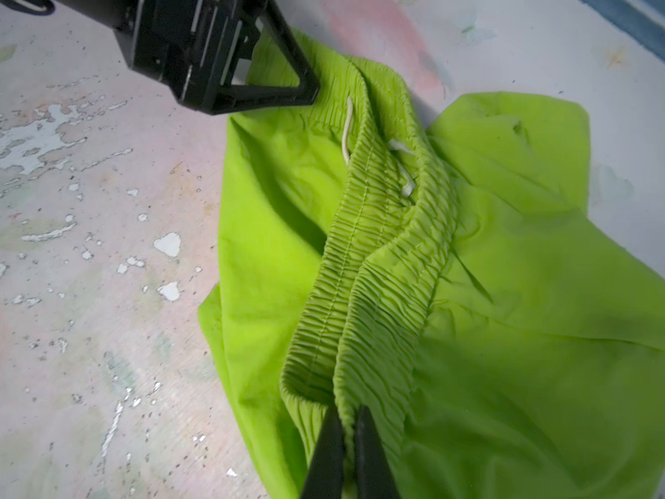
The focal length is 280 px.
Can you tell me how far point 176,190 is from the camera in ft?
0.79

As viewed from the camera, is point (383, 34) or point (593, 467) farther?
point (383, 34)

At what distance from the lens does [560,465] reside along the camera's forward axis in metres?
0.16

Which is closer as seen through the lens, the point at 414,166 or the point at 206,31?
the point at 206,31

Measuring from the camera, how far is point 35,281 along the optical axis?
8.72 inches

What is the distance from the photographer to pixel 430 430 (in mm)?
165

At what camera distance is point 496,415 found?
0.560 feet

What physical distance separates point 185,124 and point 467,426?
0.31 m

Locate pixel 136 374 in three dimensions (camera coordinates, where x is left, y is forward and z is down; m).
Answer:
(0.140, 0.205, 0.084)

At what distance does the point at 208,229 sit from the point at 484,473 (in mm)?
245

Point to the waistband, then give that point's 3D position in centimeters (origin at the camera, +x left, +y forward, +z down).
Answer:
(374, 267), at (-2.7, 17.3, 1.1)

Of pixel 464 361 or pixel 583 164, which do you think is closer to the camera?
pixel 464 361

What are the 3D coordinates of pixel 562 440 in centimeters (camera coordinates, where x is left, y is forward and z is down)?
(-14.4, 16.5, 11.1)

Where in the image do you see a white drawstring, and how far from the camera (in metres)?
[346, 129], 0.220 metres

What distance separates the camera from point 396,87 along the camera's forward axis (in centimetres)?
21.1

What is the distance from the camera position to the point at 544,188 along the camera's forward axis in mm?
218

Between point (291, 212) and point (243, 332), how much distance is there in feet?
0.28

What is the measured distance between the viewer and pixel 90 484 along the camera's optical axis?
0.615 feet

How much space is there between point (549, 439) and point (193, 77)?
28.3cm
